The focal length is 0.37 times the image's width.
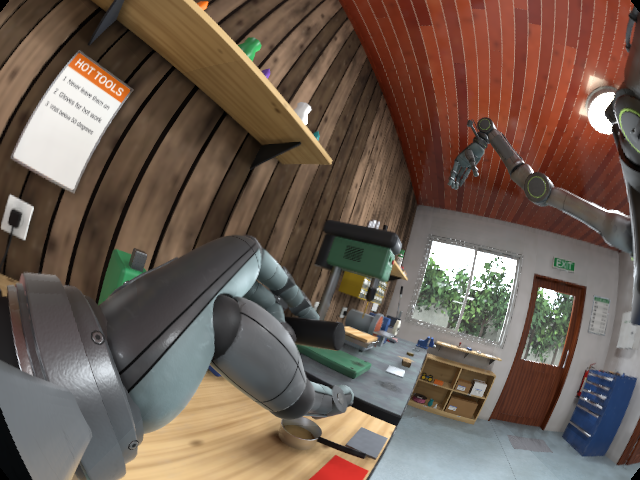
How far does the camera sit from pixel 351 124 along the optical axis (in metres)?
1.354

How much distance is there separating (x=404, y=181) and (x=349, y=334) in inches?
85.75

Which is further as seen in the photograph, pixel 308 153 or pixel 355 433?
pixel 308 153

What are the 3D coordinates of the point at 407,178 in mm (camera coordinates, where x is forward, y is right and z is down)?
(2669, 1060, -745)

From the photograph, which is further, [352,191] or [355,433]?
[352,191]

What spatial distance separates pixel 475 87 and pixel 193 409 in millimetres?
2159

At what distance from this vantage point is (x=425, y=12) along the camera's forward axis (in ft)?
2.762

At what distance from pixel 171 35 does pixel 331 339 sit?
0.719m

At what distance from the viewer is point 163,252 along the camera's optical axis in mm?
608

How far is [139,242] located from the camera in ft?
1.760

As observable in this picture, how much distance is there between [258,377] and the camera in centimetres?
7.9

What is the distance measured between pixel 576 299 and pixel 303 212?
3.895 meters

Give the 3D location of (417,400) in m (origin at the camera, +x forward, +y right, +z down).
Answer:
(2.279, 1.204, 1.981)

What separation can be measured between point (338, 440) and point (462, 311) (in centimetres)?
301.6

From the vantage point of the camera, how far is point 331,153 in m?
1.241

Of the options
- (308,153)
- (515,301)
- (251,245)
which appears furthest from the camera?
(515,301)

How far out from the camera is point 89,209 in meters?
0.399

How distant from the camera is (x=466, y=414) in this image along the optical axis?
1909 millimetres

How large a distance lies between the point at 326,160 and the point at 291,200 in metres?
0.310

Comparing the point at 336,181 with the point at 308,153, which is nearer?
the point at 308,153

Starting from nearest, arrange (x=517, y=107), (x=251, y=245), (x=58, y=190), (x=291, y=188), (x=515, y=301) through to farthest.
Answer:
(x=251, y=245)
(x=58, y=190)
(x=291, y=188)
(x=517, y=107)
(x=515, y=301)

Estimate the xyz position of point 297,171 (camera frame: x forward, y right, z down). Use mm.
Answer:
(1050, -103, -314)

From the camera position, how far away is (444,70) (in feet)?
3.971
